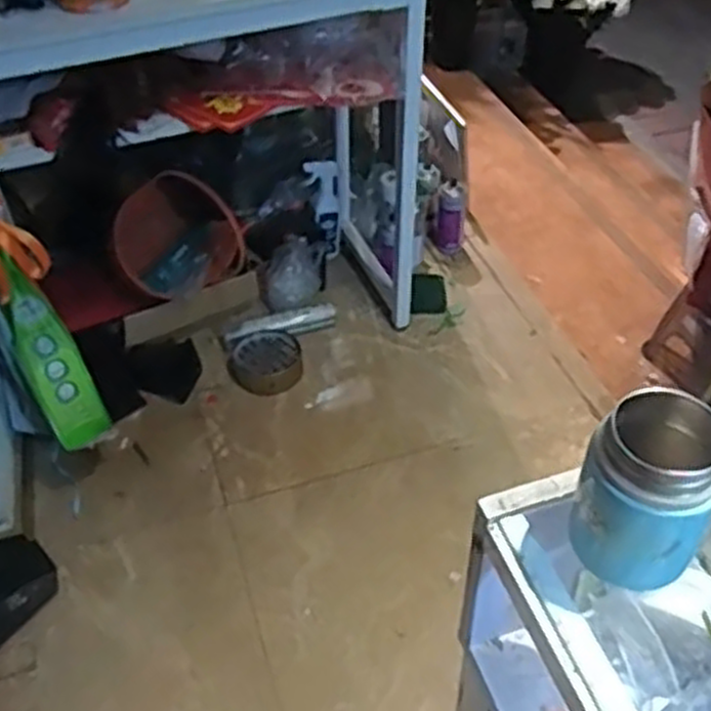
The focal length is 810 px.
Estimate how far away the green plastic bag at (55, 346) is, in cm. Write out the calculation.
Edges: (0, 254), (95, 444)
Actual size ≈ 34.0 cm
Size in pixels = √((95 − 0)² + (444 − 254)²) = 212 px
Depth = focal length × actual size / size in pixels = 810 × 34.0 / 212 = 129.9 cm
